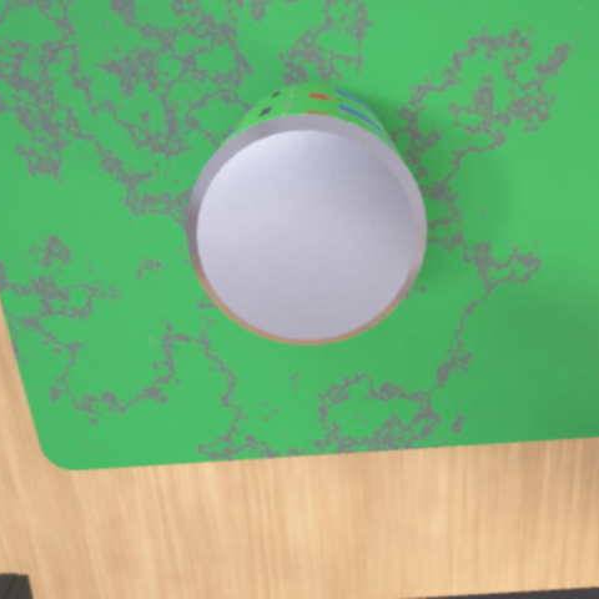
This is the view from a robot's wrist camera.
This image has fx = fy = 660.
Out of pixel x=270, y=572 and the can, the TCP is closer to the can.
